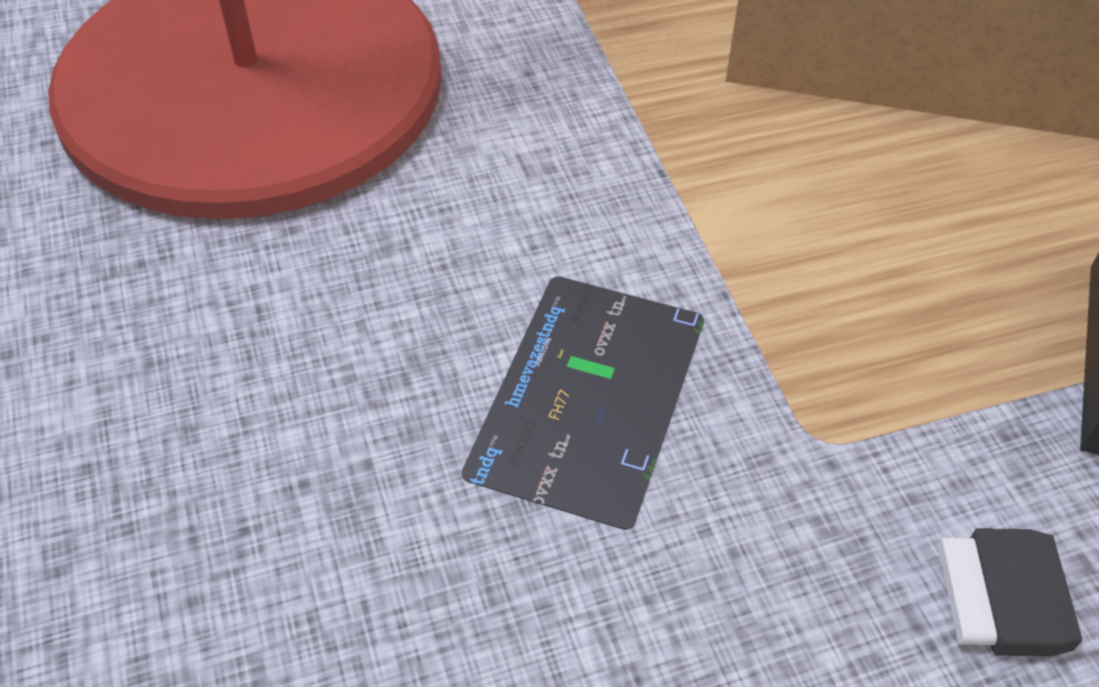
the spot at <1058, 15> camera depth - 41.0 centimetres
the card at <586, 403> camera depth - 36.6 centimetres
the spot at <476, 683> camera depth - 31.0 centimetres
